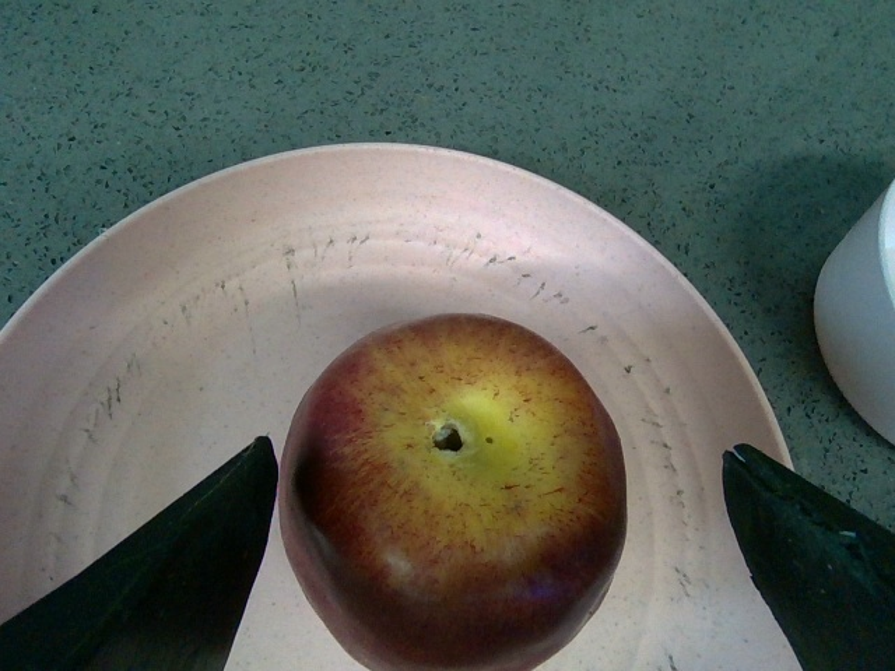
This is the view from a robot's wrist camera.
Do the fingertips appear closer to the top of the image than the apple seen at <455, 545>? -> yes
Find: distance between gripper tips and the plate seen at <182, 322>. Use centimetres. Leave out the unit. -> 12.0
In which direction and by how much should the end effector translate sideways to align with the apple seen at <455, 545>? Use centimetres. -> 0.7 left
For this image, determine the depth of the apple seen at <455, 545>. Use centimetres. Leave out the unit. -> 9.2
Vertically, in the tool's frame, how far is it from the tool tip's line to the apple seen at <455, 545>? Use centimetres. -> 0.5 down
